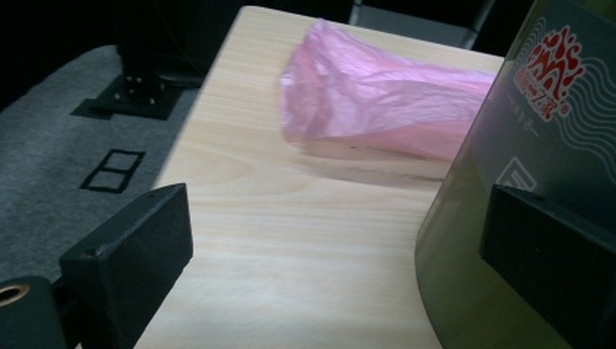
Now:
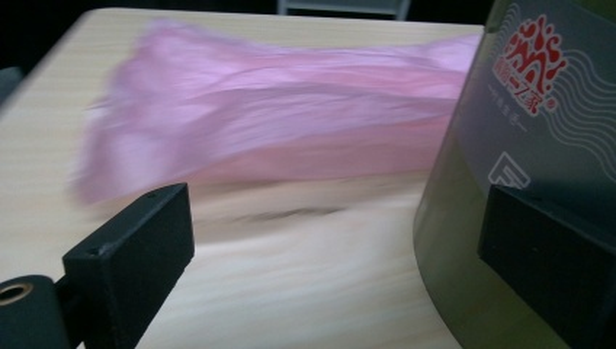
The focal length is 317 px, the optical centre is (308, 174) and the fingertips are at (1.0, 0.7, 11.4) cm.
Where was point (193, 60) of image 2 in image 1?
[345, 56]
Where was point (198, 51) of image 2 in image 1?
[348, 50]
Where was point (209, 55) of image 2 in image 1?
[356, 55]
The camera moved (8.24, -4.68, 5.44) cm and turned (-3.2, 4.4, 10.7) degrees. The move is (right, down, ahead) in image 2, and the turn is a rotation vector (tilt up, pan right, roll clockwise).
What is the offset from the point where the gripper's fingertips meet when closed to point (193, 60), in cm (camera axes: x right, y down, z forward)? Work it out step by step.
In image 1: (345, 56)
Lens distortion: small
With the camera's turn undone = (345, 56) rotated by (3.2, -4.4, -10.7) degrees = (297, 33)
Shift in x = 297 - 193 = 104 px
Pixels from centre = 297 - 308 = -11 px
Depth = (focal length × move right - pixels from centre × move ahead) / shift = (317 × 8.24 - (-11) × 5.44) / 104 = (2612.08 - (-59.84)) / 104 = 2671.92 / 104 = 25.7 cm
Right of the camera ≈ -9.3 cm
Down from the camera ≈ -9.4 cm
Offset = (right, down, depth) - fingertips = (-9.3, -9.4, 25.7) - (1.0, 0.7, 11.4) = (-10.3, -10.1, 14.3) cm
Would the fingertips close on that exact spot? no
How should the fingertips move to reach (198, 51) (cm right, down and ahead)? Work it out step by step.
In image 1: (348, 50)
Lens distortion: small
With the camera's turn undone = (348, 50) rotated by (3.2, -4.4, -10.7) degrees = (298, 27)
Shift in x = 298 - 198 = 100 px
Pixels from centre = 298 - 308 = -10 px
Depth = (focal length × move right - pixels from centre × move ahead) / shift = (317 × 8.24 - (-10) × 5.44) / 100 = (2612.08 - (-54.4)) / 100 = 2666.48 / 100 = 26.7 cm
Right of the camera = (x - centre x) × depth / focal length = (198 - 308) × 26.7 / 317 = -9.3 cm
Down from the camera = (y - centre y) × depth / focal length = (51 - 174) × 26.7 / 317 = -10.4 cm
Offset = (right, down, depth) - fingertips = (-9.3, -10.4, 26.7) - (1.0, 0.7, 11.4) = (-10.3, -11.1, 15.3) cm
Would the fingertips close on that exact spot? no
